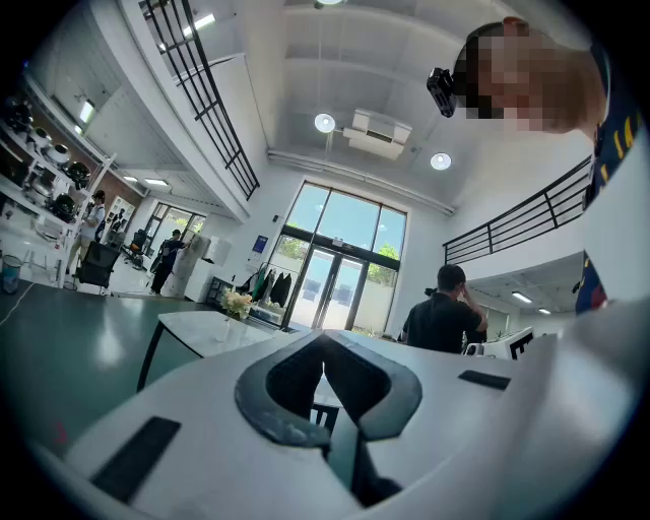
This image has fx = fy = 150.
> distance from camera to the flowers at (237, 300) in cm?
80 centimetres
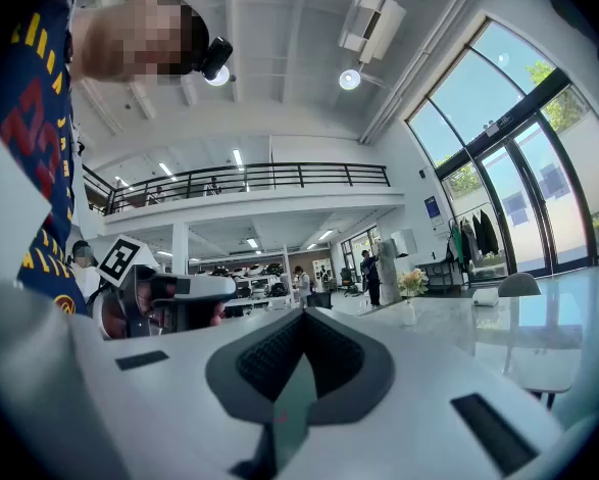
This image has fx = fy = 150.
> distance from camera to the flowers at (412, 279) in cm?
71 centimetres
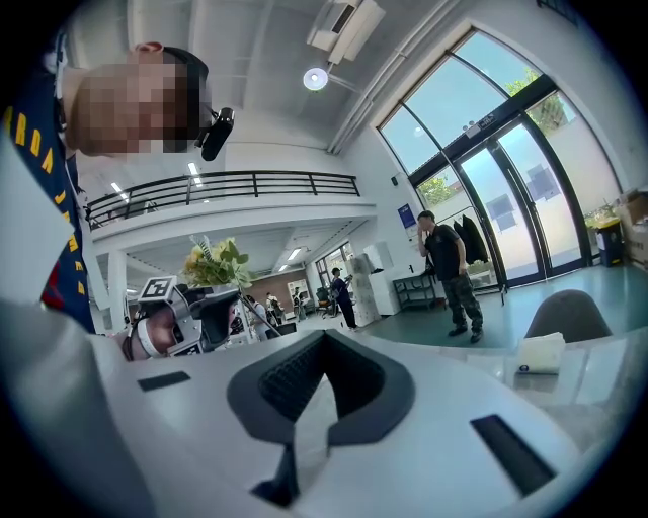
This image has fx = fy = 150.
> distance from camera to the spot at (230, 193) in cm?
264 centimetres
